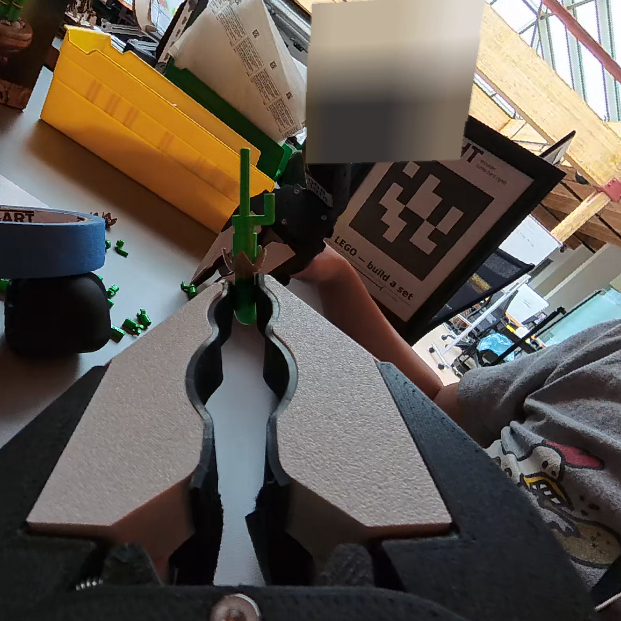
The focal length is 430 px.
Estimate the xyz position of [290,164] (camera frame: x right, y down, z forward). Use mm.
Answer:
(-55, -340, 1019)

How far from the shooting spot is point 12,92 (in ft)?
1.39

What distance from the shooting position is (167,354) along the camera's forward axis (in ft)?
0.31

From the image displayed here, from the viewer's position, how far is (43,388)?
200mm

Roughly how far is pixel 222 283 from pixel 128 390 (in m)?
0.05

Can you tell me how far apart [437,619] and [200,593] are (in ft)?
0.09

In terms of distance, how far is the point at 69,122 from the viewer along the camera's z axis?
47.0 centimetres

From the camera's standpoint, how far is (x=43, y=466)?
0.218ft

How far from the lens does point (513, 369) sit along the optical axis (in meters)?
0.47

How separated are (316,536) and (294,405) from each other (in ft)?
0.08

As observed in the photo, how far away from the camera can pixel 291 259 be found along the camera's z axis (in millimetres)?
426

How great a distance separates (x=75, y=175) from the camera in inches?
16.38

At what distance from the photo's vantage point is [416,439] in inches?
3.17

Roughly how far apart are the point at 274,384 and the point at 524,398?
38.3cm

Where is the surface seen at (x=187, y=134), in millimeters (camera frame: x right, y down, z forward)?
(-149, -208, 499)

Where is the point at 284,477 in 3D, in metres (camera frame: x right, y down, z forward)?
(-0.005, 0.027, 0.070)
